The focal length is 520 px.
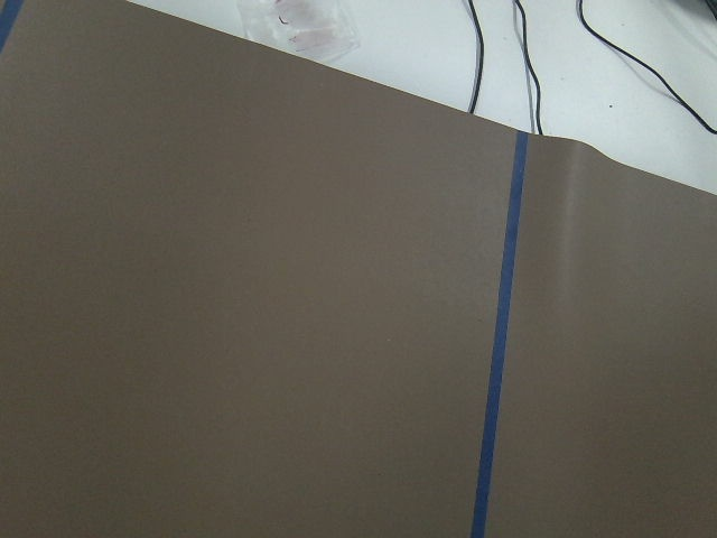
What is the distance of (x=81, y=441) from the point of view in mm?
318

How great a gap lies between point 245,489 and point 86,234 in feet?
0.645

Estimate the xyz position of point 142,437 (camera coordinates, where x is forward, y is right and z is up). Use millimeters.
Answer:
(327, -136, -105)

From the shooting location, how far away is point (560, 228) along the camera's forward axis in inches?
17.33

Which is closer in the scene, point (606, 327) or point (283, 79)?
point (283, 79)

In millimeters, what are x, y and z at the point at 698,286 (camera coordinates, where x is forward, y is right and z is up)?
(467, 306, -14)

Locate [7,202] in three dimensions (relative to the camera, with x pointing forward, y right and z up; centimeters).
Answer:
(33.5, -22.7, 4.5)

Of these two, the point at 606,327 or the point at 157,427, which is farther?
the point at 606,327

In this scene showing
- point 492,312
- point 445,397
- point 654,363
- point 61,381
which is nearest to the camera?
point 61,381

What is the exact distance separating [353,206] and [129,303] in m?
0.172

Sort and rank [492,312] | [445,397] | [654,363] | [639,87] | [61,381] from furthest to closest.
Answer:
[639,87], [654,363], [492,312], [445,397], [61,381]

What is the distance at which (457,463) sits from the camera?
14.82 inches

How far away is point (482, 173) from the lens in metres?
0.432

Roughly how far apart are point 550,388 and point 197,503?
0.270 meters

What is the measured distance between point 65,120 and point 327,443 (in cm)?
28.5

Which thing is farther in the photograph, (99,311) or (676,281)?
(676,281)

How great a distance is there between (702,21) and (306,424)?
75.2 cm

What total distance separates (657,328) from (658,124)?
31.9 cm

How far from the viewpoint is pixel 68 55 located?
365 millimetres

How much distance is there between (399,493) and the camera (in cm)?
36.1

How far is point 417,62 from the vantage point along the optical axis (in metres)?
0.565

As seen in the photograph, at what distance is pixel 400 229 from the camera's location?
403 mm

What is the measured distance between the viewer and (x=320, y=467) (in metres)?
0.351
